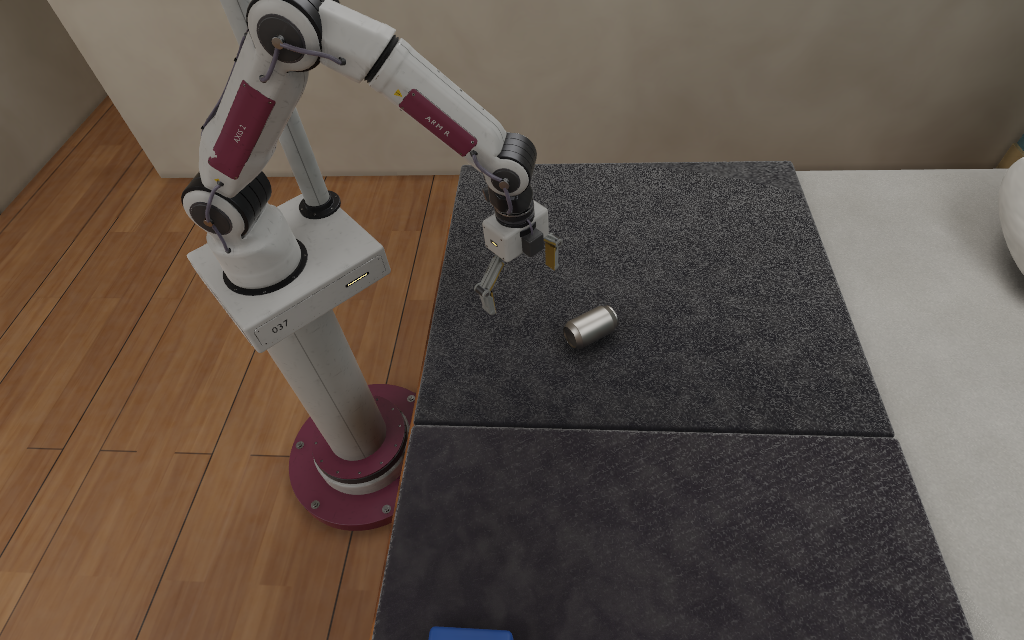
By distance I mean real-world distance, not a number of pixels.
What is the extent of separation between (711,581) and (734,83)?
1.987 metres

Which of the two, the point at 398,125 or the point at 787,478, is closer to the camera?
the point at 787,478

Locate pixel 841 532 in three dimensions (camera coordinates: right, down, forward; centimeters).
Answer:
(57.0, 36.8, 102.4)

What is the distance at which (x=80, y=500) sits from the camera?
1.844m

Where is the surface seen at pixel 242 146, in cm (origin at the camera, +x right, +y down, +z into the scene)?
(-40.6, -26.2, 89.3)

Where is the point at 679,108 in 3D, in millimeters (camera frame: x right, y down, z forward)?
(686, -866, 2423)

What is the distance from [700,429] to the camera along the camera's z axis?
3.836ft

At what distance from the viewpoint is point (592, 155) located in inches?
103.41

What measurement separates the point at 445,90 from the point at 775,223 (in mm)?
1053

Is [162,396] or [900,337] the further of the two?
[162,396]

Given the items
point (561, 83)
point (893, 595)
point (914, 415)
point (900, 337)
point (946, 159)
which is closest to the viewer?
point (893, 595)

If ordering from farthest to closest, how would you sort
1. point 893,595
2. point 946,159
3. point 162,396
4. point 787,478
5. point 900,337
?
point 946,159
point 162,396
point 900,337
point 787,478
point 893,595

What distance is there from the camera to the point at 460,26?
87.35 inches

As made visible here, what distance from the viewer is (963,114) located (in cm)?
236.6

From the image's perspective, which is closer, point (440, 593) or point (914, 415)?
point (440, 593)

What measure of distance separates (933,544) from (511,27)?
2.034 m

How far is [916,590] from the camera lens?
960 mm

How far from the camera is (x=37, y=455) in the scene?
1.954 metres

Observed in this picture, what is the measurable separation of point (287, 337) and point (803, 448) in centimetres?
106.1

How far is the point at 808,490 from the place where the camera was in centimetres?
107.4

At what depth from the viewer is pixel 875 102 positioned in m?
2.350

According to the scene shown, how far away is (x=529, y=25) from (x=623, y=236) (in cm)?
113.3

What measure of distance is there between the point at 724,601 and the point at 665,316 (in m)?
0.604
